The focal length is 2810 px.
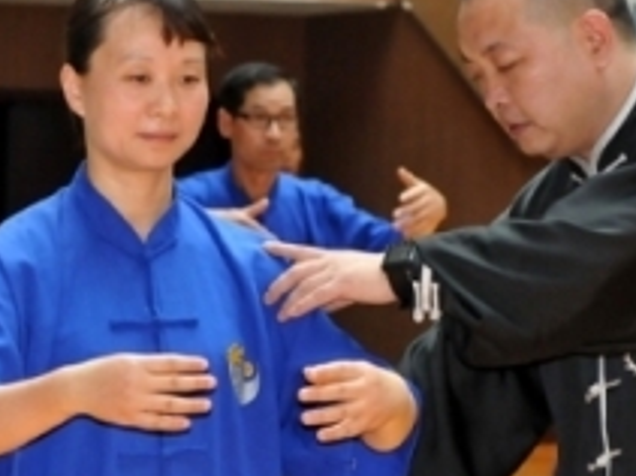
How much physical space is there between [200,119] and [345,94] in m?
16.4

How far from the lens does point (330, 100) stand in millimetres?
20623

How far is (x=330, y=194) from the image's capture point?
8.34 meters

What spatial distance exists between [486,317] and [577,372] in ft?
1.03

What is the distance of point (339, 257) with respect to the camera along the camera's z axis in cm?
410

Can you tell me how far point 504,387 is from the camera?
4.44m

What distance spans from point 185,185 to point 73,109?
440 cm

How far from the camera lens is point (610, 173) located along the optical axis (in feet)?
13.8

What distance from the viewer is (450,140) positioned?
18917 millimetres

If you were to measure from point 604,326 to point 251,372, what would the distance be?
1.71 ft

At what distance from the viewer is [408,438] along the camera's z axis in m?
4.22

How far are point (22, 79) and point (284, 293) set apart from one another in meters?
16.5

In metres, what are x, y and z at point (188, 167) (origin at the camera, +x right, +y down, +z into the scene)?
(-1.00, -0.55, 21.73)

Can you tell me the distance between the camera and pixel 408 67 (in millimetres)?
19388

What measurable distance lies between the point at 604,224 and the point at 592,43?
36cm

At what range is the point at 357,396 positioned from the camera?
399 centimetres

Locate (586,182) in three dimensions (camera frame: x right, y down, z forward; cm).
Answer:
(41, -9, 428)

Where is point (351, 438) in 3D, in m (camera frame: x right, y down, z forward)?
(0.05, 0.29, 4.11)
